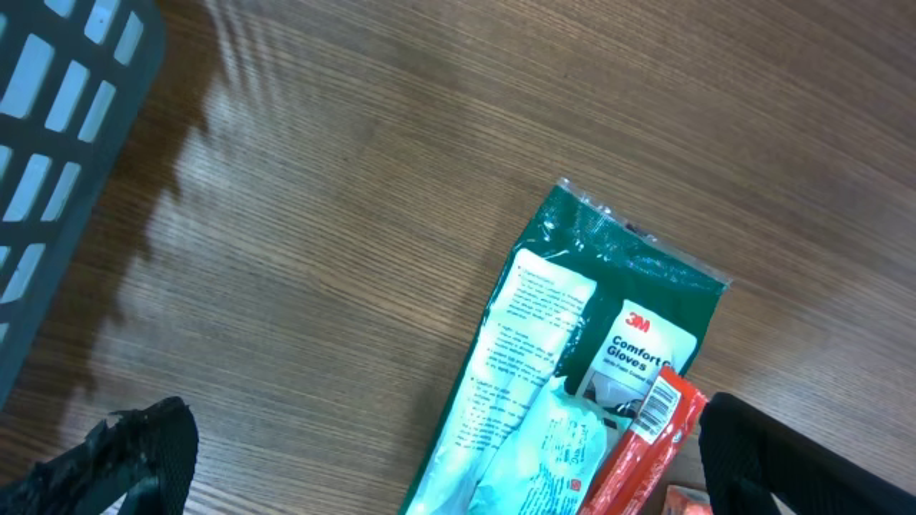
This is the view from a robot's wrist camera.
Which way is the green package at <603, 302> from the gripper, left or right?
right
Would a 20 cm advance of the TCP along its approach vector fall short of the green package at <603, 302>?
no
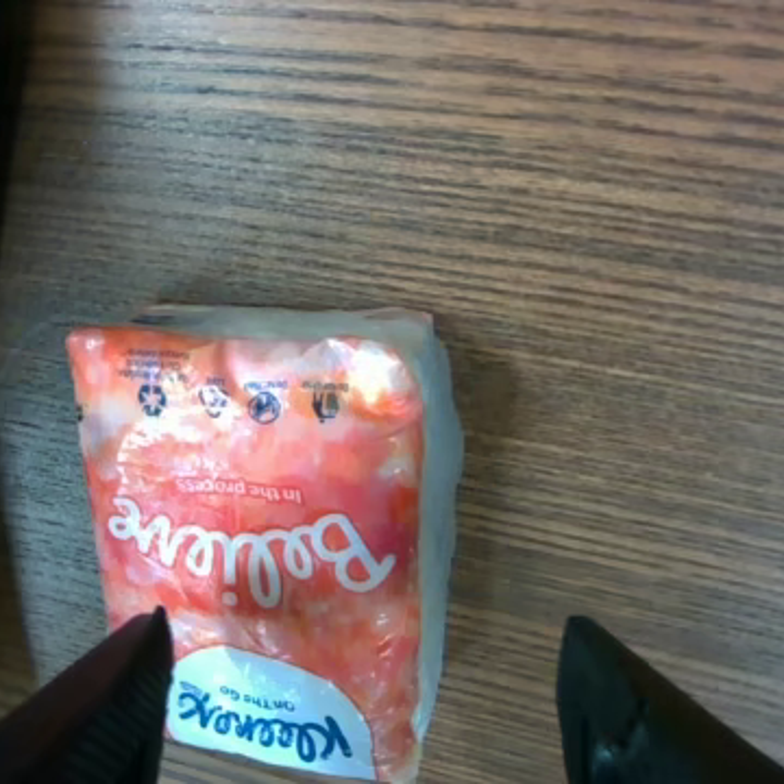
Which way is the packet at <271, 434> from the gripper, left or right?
left
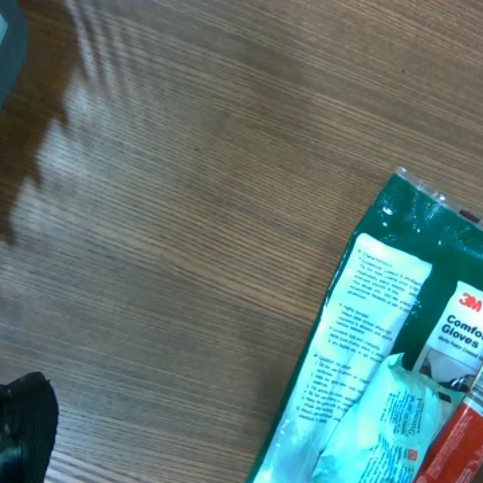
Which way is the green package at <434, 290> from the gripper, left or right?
right
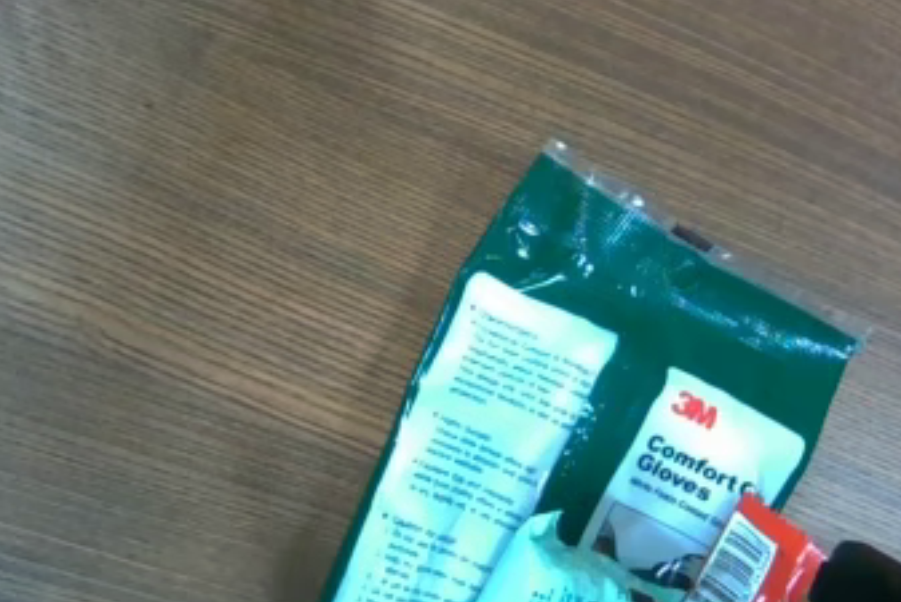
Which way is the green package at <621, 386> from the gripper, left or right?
right
